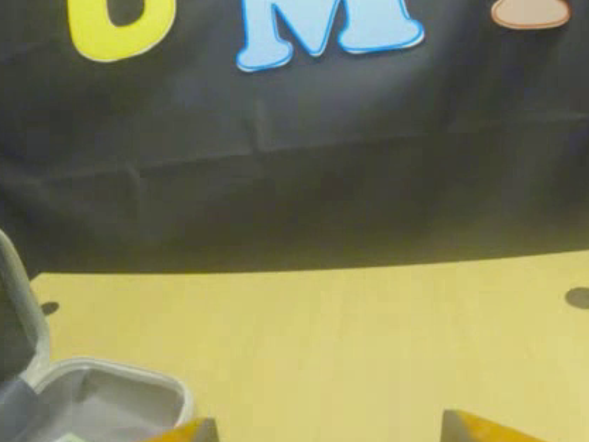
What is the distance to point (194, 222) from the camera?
91.3 centimetres

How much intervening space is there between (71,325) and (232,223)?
0.39 meters

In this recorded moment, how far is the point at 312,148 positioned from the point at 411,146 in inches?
7.00

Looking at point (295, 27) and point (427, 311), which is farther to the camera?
point (295, 27)

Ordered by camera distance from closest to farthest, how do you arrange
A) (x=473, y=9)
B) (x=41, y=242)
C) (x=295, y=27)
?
(x=473, y=9) → (x=295, y=27) → (x=41, y=242)

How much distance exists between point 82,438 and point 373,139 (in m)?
0.68

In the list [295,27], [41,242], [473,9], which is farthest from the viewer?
[41,242]

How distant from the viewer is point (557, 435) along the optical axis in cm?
31.7

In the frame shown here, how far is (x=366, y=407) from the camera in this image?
42.0 cm

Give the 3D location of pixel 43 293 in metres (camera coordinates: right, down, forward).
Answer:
(-0.505, 0.160, 0.791)

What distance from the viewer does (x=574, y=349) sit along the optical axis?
0.42 meters

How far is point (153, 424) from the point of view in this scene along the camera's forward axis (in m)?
0.41

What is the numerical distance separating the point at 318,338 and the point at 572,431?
32.9cm

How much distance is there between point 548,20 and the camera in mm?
618

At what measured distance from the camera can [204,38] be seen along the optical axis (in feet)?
2.58

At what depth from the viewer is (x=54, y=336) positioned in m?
0.63

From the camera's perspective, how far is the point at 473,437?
0.387 ft

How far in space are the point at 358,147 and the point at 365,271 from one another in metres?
0.26

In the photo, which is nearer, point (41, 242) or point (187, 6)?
point (187, 6)

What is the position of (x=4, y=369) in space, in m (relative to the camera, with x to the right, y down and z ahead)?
(-0.319, 0.180, 0.392)

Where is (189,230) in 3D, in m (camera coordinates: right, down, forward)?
(-0.218, 0.023, 0.922)

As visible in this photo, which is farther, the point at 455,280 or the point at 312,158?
the point at 312,158

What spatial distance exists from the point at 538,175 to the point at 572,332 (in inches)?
15.05
